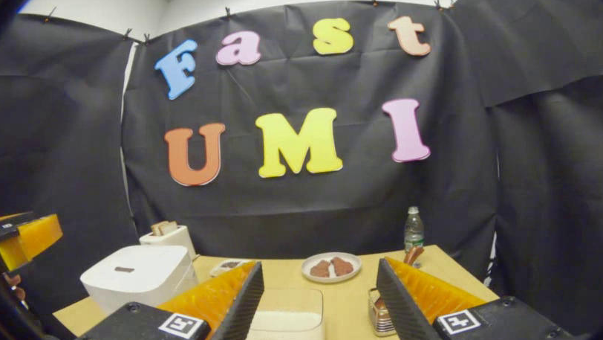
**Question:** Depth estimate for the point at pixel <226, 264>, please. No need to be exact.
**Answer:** 806 mm

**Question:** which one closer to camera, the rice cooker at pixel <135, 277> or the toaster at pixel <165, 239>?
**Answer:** the rice cooker

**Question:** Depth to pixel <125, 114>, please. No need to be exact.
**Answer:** 985 mm

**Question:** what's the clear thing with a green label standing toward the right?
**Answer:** a plastic bottle

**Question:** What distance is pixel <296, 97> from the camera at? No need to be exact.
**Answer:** 1006 mm

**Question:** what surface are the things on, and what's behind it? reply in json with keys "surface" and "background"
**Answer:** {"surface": "light wood-colored table", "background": "black fabric"}

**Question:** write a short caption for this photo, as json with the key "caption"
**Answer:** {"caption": "a gripper's view of a tabletop with food and kitchen items, under colorful letters on a black backdrop"}

